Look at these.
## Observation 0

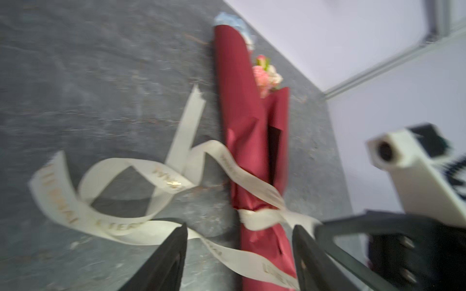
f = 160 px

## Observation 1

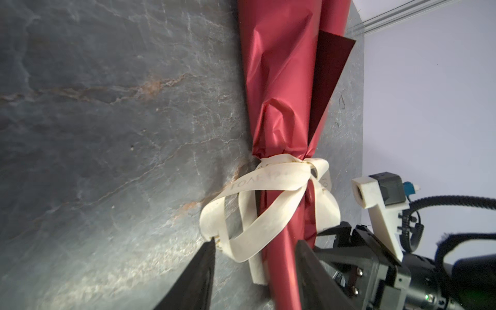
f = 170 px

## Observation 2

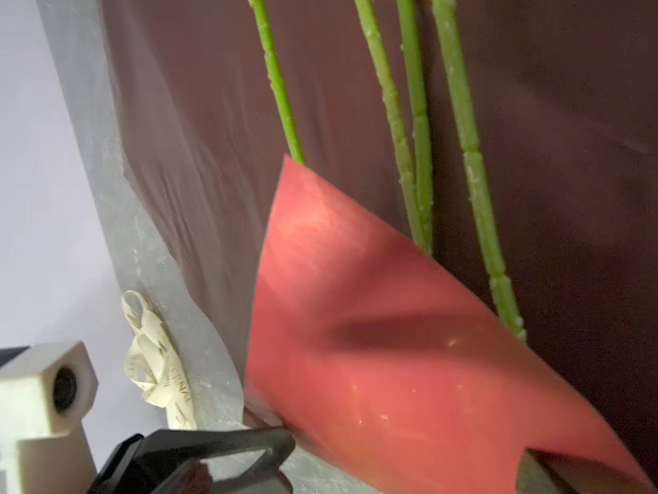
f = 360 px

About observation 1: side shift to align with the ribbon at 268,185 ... 1.8 centimeters right
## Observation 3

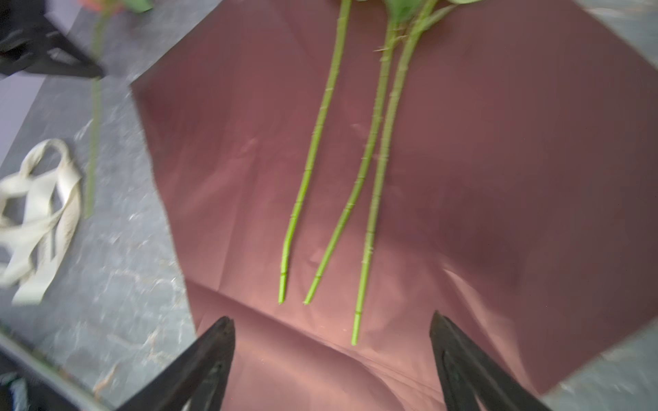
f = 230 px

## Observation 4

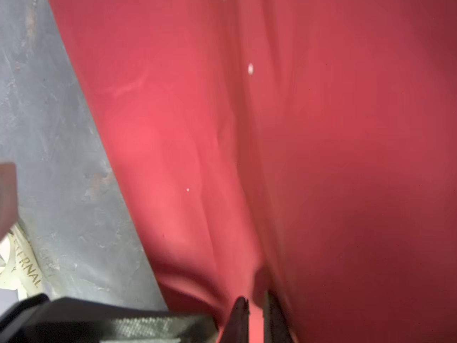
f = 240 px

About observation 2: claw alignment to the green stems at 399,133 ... 1.5 centimeters right / 7.2 centimeters up
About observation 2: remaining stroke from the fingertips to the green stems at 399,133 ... 7.3 centimeters
